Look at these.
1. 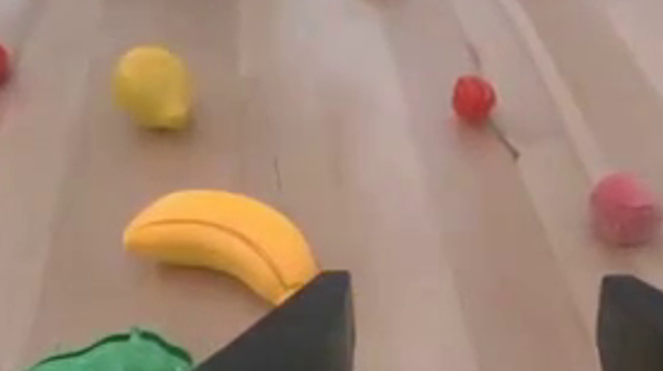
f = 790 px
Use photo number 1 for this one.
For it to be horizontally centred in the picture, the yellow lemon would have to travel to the right.
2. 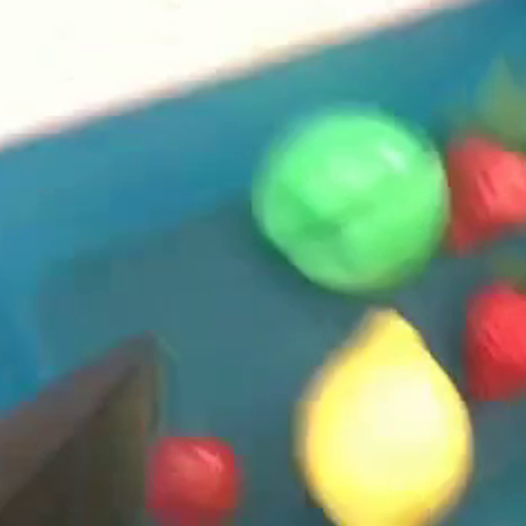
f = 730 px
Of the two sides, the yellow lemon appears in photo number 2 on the right.
